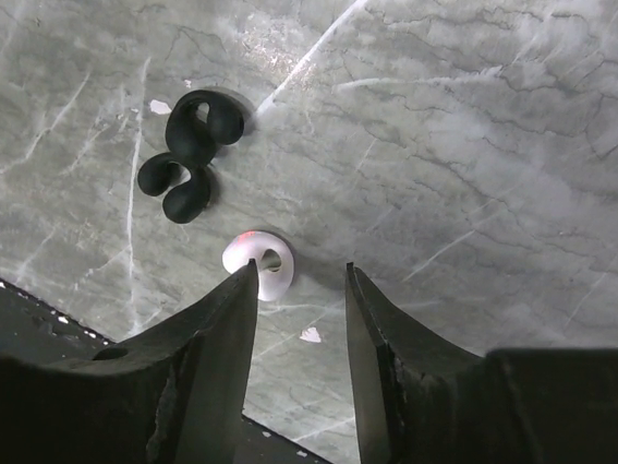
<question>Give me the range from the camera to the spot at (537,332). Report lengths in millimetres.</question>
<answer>~150 millimeters</answer>
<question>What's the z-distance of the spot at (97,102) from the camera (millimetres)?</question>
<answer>~156 millimeters</answer>
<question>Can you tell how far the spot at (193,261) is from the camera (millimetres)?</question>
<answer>~180 millimeters</answer>
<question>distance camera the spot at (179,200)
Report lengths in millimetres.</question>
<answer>~152 millimeters</answer>
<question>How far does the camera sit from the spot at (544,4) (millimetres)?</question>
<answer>~104 millimeters</answer>
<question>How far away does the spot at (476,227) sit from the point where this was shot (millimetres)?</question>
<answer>~137 millimeters</answer>
